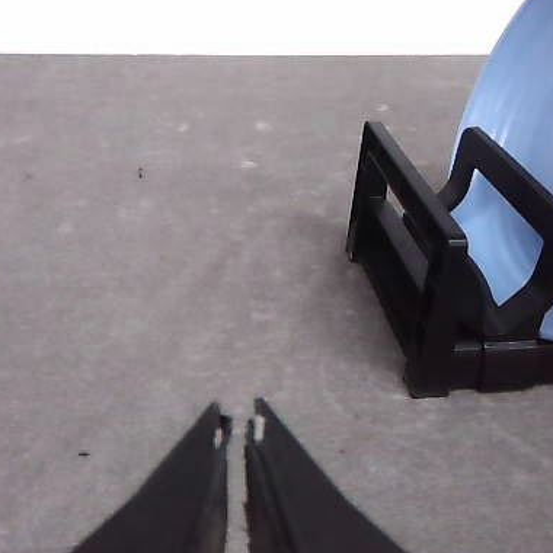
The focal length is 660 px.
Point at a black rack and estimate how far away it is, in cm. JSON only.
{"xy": [466, 342], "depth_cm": 28.4}
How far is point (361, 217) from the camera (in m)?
0.365
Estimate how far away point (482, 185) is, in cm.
34.2
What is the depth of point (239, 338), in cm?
31.7
